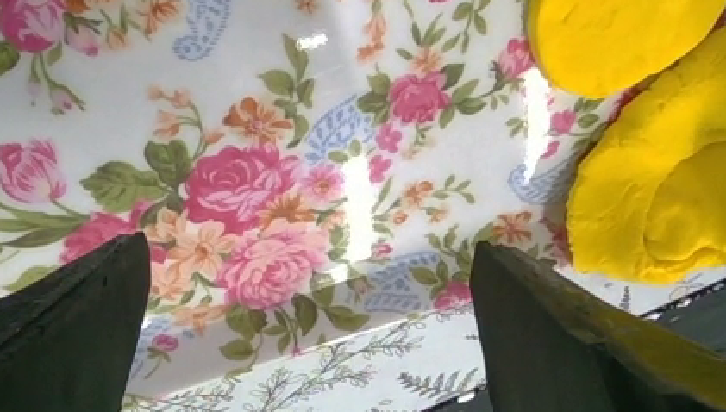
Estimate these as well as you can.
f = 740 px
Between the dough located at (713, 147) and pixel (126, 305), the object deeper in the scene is the dough located at (713, 147).
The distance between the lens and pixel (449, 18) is 0.192 metres.
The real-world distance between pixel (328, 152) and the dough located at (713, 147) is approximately 0.123 metres.
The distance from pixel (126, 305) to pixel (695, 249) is 0.179 metres.
